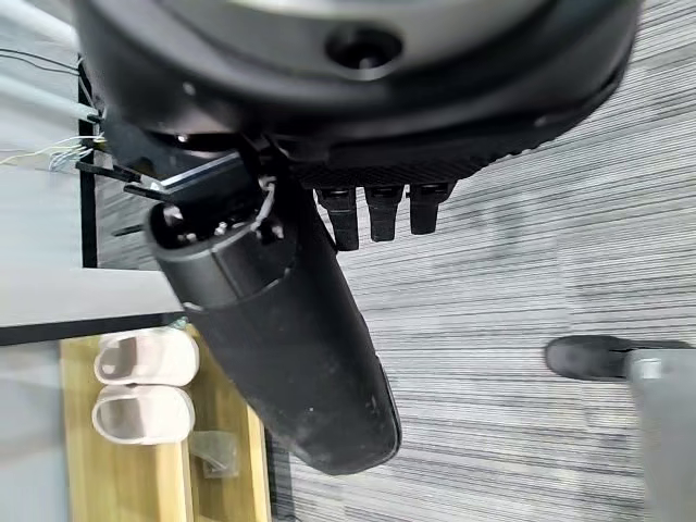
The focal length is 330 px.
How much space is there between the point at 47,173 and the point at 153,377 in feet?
3.320

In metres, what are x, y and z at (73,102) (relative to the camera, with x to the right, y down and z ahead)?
(-0.992, -0.604, 1.181)

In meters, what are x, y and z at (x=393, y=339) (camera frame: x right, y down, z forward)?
(0.094, 0.144, 0.676)

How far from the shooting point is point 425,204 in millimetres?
129

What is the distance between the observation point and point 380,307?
27.29 inches

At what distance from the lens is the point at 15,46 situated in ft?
3.469

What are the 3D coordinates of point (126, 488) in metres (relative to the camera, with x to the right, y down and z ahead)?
(-0.426, 0.423, 0.628)

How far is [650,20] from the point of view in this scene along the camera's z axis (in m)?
0.480

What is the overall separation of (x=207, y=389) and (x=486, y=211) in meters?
0.725

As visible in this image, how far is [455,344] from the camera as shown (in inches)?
24.19

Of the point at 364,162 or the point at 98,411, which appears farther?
the point at 98,411

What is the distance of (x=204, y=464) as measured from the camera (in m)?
0.739

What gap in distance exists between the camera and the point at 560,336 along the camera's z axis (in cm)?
53.3

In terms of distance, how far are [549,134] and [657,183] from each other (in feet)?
1.977

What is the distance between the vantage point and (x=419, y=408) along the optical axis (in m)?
0.649

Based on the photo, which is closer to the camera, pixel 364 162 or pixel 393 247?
pixel 364 162

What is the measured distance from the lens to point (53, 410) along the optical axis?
0.575 meters

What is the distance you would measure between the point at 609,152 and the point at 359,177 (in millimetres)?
617

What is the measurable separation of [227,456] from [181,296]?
802 mm

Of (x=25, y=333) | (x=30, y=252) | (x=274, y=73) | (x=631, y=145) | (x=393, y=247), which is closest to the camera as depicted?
(x=274, y=73)

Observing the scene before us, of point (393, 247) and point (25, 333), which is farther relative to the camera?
point (393, 247)

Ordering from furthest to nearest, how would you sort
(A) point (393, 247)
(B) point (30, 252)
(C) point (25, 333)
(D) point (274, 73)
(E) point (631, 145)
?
(B) point (30, 252)
(A) point (393, 247)
(E) point (631, 145)
(C) point (25, 333)
(D) point (274, 73)

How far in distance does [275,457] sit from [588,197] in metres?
0.857
